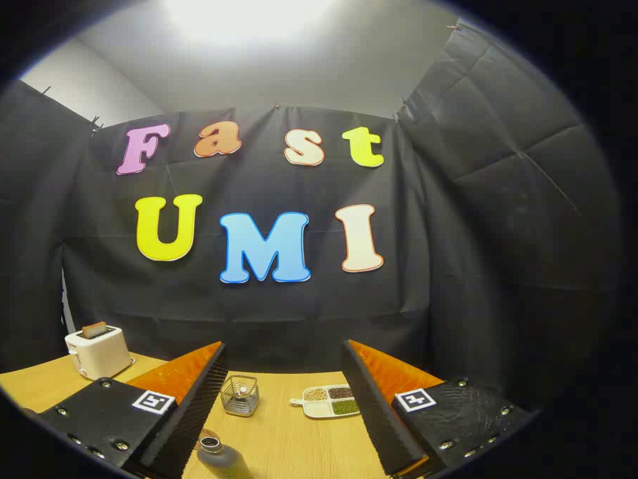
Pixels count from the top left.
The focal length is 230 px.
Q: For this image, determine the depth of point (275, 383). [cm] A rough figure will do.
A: 54
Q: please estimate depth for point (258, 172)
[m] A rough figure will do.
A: 0.89
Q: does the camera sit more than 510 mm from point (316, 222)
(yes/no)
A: Yes
